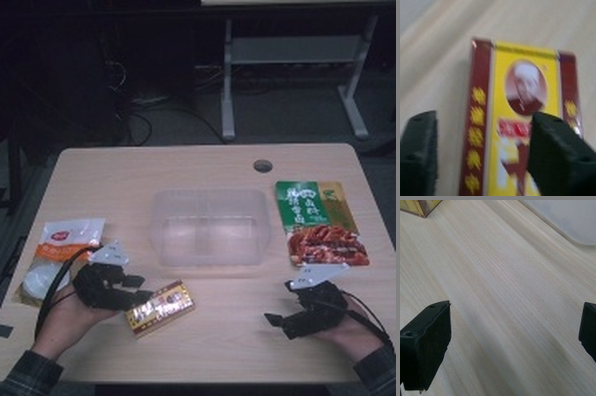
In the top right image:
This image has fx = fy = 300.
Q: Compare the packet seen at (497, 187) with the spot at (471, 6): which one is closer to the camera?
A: The packet seen at (497, 187)
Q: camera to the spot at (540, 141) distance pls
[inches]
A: 3.7 inches
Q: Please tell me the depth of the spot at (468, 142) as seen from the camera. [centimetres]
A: 13.5 centimetres
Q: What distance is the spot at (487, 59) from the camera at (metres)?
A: 0.157 metres
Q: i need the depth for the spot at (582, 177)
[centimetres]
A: 7.5 centimetres
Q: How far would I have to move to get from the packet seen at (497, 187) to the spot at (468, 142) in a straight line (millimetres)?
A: 23 millimetres
